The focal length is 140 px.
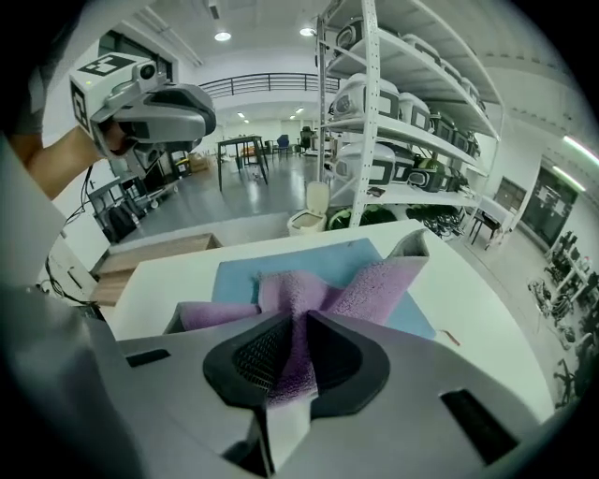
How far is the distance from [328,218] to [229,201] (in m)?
1.257

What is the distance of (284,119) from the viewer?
14.648 ft

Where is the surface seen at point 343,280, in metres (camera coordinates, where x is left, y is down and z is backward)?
(-0.049, 0.044, -0.154)

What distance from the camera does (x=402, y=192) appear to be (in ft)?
2.460

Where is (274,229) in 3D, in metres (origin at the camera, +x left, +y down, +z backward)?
(0.254, -0.119, -1.383)

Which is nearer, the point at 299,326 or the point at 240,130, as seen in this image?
the point at 299,326

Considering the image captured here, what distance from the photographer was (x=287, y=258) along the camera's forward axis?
0.592ft

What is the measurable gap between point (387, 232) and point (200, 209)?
6.238 feet

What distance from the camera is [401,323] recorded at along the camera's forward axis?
111 millimetres

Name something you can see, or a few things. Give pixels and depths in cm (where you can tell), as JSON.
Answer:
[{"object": "blue notebook", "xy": [245, 274], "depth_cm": 16.2}, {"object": "purple cloth", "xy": [379, 282], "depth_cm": 11.4}, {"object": "worktop", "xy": [474, 300]}]

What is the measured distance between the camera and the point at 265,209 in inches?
54.70

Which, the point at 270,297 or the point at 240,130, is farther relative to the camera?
the point at 240,130

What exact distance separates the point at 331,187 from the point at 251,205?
0.927m

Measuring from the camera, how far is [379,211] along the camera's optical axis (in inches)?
42.24

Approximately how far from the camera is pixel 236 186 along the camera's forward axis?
2058mm

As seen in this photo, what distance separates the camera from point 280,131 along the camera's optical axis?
471.8 cm

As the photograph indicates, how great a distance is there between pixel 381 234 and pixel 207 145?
6.699m

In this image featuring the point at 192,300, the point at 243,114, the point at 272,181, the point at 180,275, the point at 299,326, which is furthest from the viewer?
the point at 243,114
